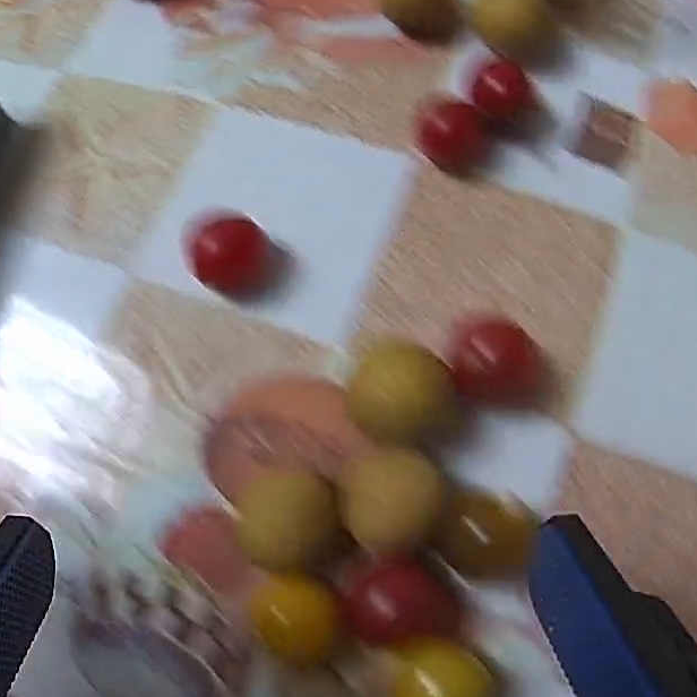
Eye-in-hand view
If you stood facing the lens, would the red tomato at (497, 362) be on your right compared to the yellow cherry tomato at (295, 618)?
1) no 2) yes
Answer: 1
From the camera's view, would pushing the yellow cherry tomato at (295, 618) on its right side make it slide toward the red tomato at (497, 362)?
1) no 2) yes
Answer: 1
